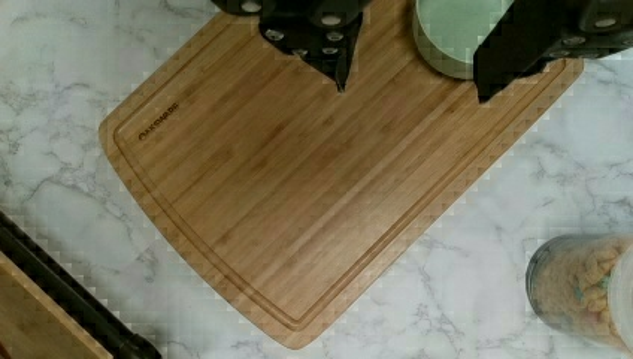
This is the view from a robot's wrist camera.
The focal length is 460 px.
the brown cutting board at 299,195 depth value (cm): 44.5
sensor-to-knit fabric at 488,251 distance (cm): not found
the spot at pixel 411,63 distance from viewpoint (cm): 46.1
